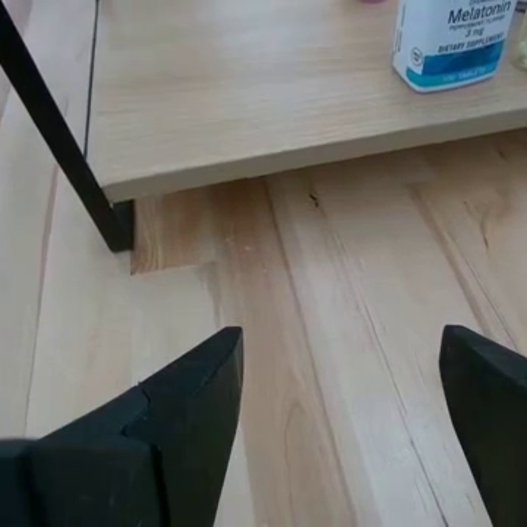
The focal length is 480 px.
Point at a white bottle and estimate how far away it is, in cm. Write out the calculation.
Position in the image: (451, 31)
Edges: (395, 46), (504, 46)
Span in pixels = 504 - 395 = 109 px
Real span ~ 5.2 cm
Distance = focal length * real span / span in pixels = 480 * 5.2 / 109 = 22.9 cm
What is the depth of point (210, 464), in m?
0.082
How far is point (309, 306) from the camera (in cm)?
22.7
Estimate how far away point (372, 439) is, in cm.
18.9
